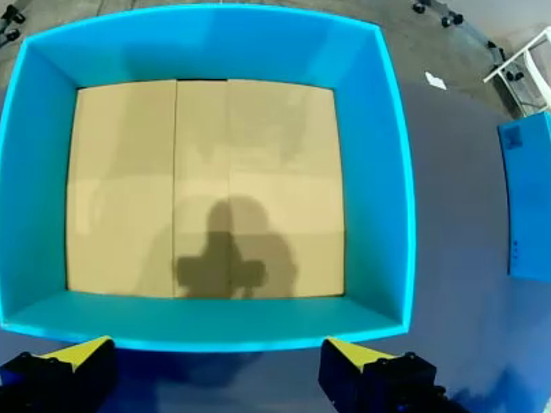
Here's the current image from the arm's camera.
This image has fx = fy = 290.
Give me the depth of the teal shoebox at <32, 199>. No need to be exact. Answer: 22 cm.
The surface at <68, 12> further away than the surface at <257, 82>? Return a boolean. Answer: True
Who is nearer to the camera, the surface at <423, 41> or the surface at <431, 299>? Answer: The surface at <431, 299>.
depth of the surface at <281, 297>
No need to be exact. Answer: 34 cm.
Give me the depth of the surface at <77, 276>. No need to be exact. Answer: 29 cm.
